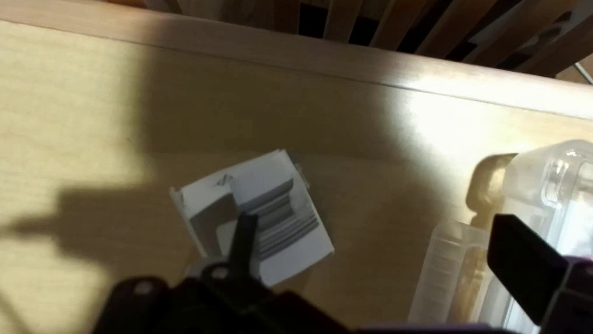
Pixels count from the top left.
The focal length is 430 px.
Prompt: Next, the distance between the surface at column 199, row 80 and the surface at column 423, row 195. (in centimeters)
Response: 15.9

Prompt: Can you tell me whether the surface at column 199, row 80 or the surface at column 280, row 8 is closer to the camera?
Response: surface at column 199, row 80

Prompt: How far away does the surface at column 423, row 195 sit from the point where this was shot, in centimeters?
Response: 27.1

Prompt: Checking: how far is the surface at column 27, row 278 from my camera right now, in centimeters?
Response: 26.5

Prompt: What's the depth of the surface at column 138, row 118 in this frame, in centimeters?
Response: 26.8

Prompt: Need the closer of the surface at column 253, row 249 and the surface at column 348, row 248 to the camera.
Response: surface at column 253, row 249

